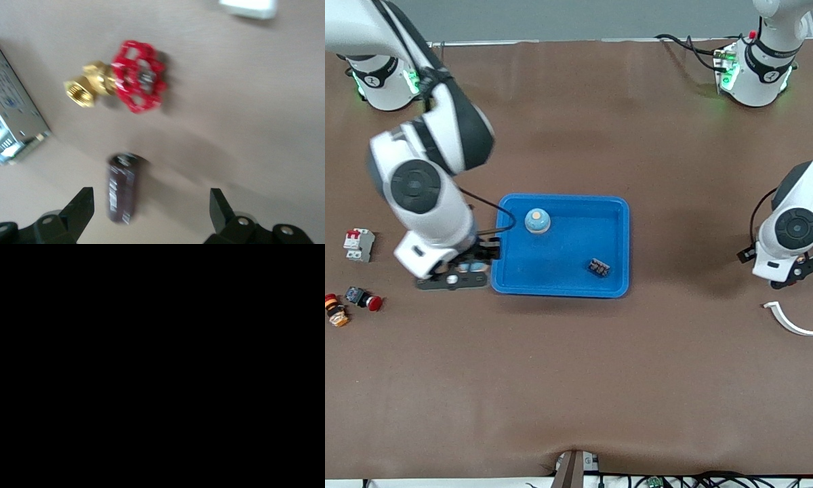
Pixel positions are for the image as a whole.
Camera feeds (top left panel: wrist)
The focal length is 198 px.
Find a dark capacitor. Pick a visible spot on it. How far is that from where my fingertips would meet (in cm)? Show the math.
Where the fingertips would meet: at (151, 198), depth ≈ 16.4 cm
Dark capacitor: at (122, 191), depth ≈ 17.7 cm
Ahead = object depth - fingertip depth = 17.7 - 16.4 = 1.3 cm
Right of the fingertips ≈ -2.8 cm
Down from the fingertips ≈ -0.2 cm
Straight-line distance = sqrt(ahead^2 + right^2 + down^2) = sqrt(1.3^2 + (-2.8)^2 + (-0.2)^2) = 3.1 cm
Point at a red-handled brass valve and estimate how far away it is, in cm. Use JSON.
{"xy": [137, 76], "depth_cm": 12.6}
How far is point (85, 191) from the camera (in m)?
0.141
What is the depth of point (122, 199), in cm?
18.0
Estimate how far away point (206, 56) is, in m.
0.147
